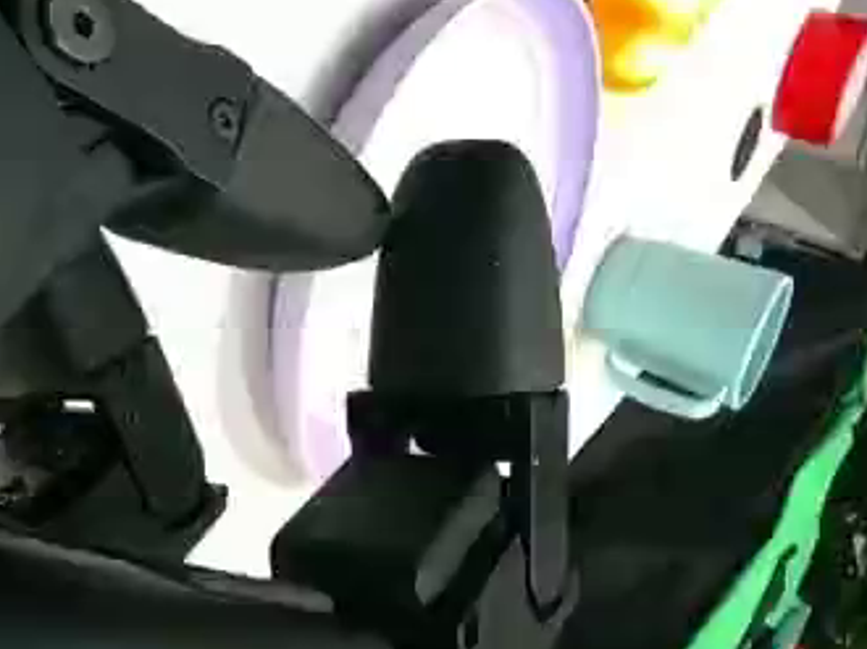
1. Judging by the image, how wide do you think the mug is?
About 107 mm
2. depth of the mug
About 535 mm
